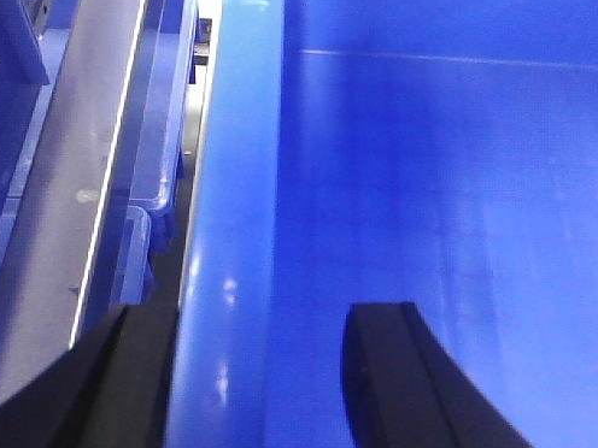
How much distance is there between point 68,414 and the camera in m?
0.079

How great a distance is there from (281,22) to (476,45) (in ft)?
0.669

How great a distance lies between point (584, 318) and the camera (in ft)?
0.917

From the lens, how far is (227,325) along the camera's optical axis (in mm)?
109

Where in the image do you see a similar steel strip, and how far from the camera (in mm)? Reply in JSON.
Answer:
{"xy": [104, 151], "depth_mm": 284}

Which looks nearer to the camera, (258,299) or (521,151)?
(258,299)

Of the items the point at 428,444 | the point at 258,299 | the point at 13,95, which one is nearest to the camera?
the point at 428,444

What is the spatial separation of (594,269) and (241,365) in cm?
23.4

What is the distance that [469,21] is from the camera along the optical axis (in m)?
0.304

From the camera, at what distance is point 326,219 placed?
0.296m

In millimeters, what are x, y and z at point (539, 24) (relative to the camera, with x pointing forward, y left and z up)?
(310, -123, 103)

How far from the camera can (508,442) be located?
0.079 meters

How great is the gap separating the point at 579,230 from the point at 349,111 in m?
0.127

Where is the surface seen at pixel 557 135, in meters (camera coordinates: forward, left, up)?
(0.326, -0.137, 0.048)

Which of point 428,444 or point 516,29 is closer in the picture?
point 428,444

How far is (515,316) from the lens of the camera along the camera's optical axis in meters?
0.279

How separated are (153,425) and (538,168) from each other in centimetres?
27.9

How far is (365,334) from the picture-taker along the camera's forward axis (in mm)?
101
